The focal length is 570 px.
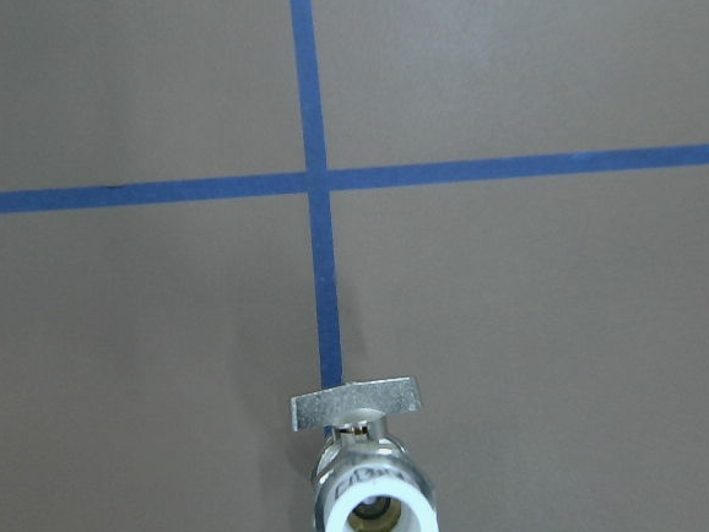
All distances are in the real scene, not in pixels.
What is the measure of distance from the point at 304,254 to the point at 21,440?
15.2cm

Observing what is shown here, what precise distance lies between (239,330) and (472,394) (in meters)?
0.112

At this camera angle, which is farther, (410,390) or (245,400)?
(245,400)

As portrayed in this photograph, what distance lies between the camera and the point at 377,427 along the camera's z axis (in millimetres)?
213

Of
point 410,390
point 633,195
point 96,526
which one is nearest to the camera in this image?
point 410,390

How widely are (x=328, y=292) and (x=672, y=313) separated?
0.536 feet

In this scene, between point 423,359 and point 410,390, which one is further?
point 423,359

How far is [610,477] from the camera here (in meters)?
0.266

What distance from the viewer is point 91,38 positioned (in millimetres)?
267

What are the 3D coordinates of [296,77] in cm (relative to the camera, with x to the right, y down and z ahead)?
(-2.8, -9.0, 27.1)

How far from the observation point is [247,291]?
0.263 metres

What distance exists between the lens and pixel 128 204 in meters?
0.263

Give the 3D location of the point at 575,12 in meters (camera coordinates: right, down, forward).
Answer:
(0.109, -0.125, 0.280)

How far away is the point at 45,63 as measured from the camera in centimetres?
26.6

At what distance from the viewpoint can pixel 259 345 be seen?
0.262 metres

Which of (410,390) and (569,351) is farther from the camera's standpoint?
(569,351)

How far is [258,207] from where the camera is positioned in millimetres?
266

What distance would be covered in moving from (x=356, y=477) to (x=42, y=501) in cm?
16.4

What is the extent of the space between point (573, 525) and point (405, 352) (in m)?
0.110

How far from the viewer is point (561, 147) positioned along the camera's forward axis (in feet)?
0.904

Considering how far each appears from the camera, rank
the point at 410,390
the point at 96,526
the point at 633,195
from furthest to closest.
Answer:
the point at 633,195, the point at 96,526, the point at 410,390

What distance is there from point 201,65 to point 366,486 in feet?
0.669

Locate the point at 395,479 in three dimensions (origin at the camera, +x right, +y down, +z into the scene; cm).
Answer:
(1.2, 6.5, 17.3)
